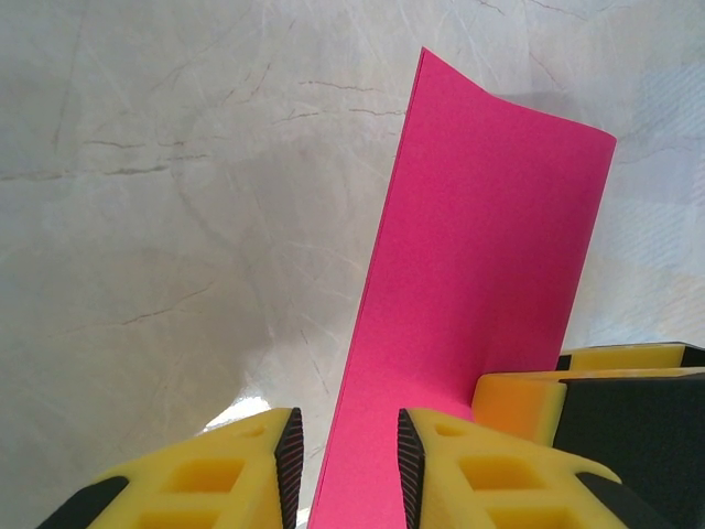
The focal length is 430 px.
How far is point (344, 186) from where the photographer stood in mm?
106

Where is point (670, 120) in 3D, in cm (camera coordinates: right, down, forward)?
(18.1, -8.1, 23.9)

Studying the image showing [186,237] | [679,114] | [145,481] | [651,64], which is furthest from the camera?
[679,114]

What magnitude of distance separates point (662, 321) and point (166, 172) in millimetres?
365

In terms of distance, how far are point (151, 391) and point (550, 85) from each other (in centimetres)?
15.9

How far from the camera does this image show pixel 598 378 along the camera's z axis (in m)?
0.11

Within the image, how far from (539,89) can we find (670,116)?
0.474 ft

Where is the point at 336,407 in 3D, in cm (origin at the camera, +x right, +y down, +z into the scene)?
(-0.3, 3.9, 12.0)

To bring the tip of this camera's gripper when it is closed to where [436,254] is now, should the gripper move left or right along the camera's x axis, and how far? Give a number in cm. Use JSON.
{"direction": "right", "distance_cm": 2.7}

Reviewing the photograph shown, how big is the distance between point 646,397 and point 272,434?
0.287ft

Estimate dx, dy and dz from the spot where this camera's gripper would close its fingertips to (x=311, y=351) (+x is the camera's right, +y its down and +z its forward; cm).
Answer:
(-1.0, -1.4, 1.7)

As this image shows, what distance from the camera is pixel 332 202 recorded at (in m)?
0.10

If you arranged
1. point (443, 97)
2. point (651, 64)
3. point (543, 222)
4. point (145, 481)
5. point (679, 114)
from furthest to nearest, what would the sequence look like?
point (679, 114), point (651, 64), point (543, 222), point (443, 97), point (145, 481)

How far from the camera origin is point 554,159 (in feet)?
0.50

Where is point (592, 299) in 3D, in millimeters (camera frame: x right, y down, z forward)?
(127, 17, 221)

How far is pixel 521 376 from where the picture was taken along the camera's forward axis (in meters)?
0.13

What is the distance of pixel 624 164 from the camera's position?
211 millimetres

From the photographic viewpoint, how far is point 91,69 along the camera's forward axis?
6.9 cm

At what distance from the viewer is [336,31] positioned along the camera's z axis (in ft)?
0.31

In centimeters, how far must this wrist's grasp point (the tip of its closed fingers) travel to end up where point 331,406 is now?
2.7

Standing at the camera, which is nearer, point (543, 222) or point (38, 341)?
point (38, 341)

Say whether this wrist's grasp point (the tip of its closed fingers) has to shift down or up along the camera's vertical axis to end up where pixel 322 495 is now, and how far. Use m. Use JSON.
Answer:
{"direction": "down", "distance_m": 0.031}

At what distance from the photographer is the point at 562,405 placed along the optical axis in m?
0.11

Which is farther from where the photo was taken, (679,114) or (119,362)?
(679,114)

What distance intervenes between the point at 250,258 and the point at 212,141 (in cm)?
2.5

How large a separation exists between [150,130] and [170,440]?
63 mm

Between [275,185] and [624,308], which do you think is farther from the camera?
[624,308]
